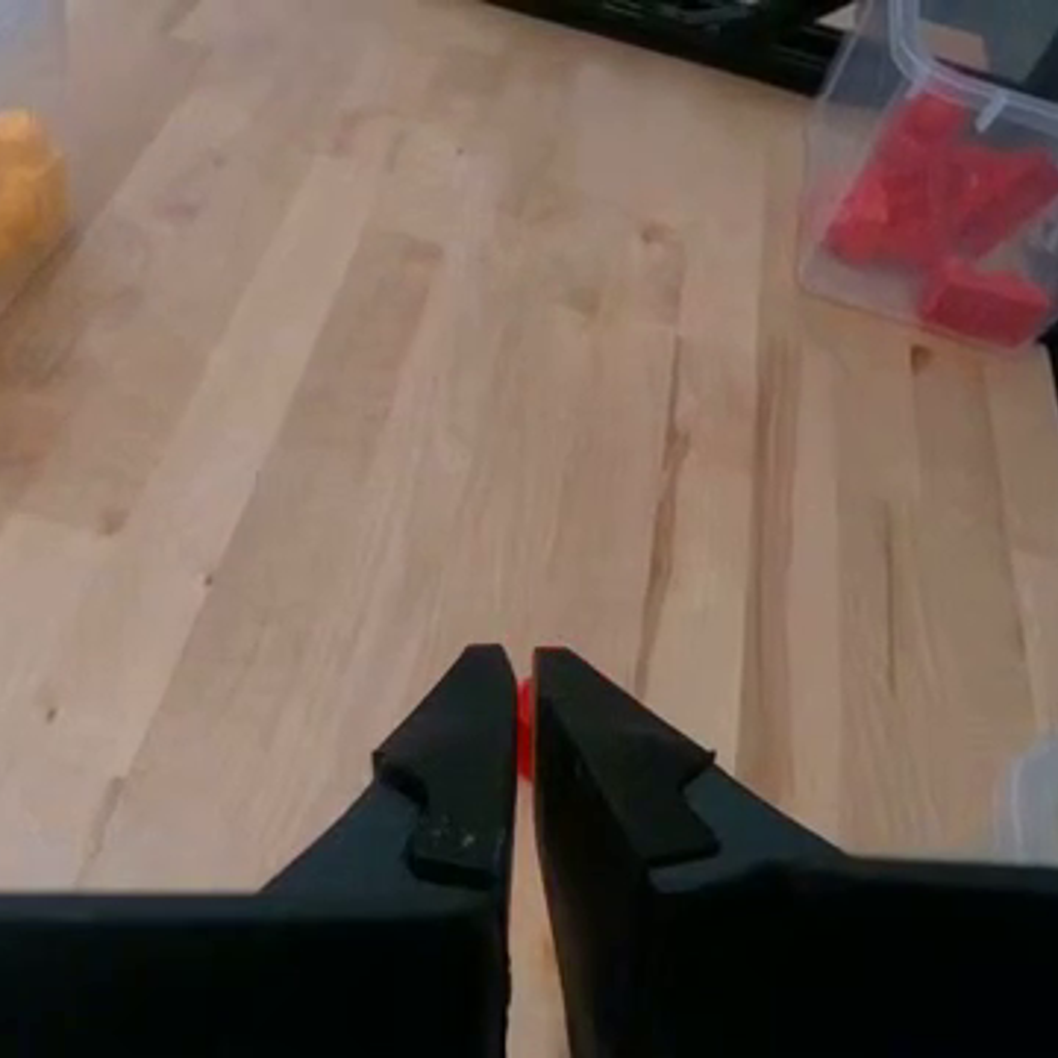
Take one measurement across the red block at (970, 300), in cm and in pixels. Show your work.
Actual span ≈ 7.5 cm
Edges: (926, 289), (1046, 319)
Apparent span = √((1046 − 926)² + (319 − 289)²) = 124 px
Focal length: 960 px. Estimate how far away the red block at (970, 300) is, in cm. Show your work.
Distance from the camera = focal length × actual span ÷ apparent span = 960 × 7.5 ÷ 124 = 58.1 cm
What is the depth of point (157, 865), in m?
0.347
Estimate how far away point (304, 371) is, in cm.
48.8
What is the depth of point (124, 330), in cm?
48.6
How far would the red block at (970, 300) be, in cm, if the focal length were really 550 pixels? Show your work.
Distance from the camera = focal length × actual span ÷ apparent span = 550 × 7.5 ÷ 124 = 33.3 cm
